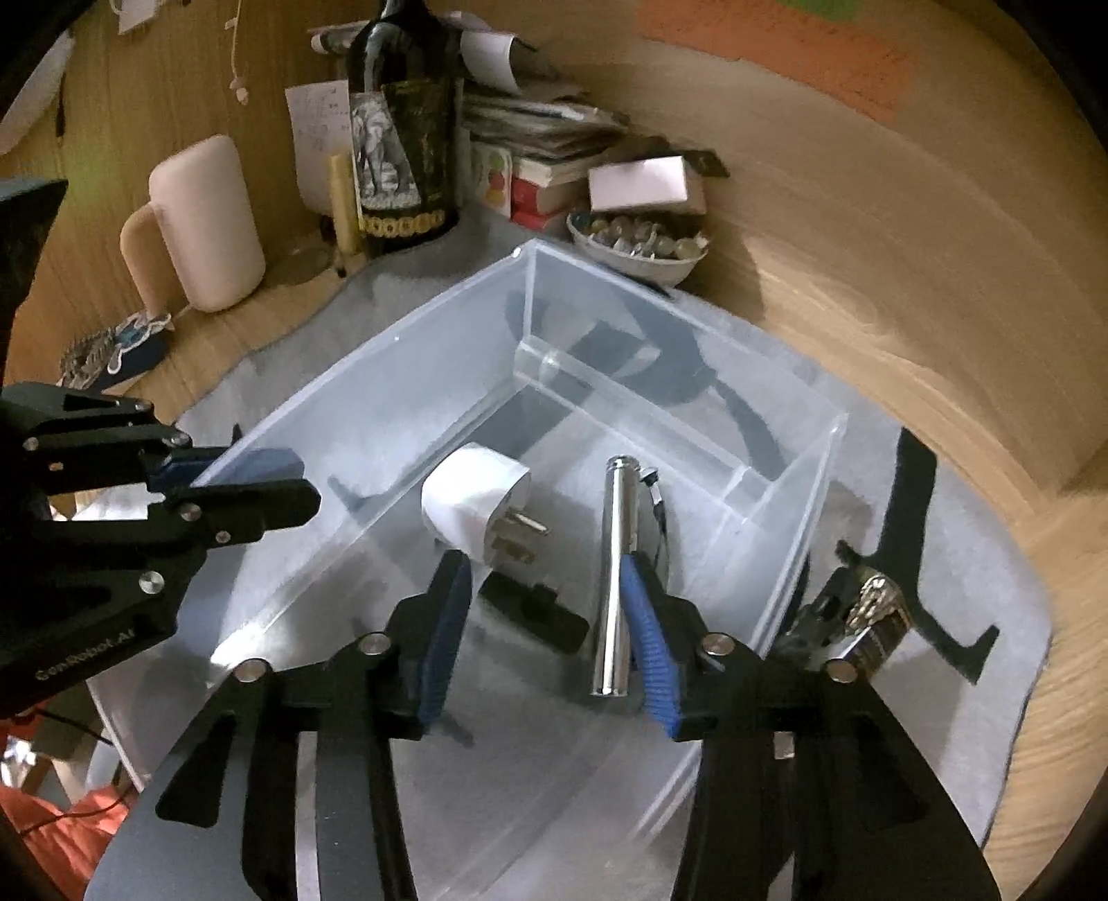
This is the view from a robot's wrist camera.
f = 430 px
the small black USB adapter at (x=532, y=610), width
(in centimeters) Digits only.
1.9
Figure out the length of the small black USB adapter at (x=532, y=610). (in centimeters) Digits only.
4.5
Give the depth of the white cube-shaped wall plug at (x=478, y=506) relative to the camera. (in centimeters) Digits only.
14.7
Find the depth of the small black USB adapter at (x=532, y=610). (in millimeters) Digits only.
157
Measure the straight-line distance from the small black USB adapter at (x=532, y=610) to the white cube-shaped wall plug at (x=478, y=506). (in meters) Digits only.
0.046
